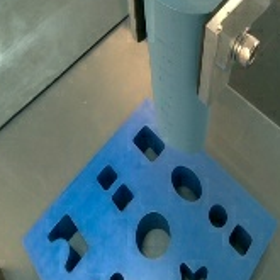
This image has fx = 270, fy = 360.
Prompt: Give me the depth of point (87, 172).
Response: ~0.379 m.

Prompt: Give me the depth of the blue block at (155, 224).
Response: ~0.370 m.

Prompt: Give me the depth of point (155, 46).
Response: ~0.132 m.

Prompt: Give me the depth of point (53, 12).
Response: ~0.521 m.

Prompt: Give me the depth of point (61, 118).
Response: ~0.489 m.

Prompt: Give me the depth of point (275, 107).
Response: ~0.404 m.

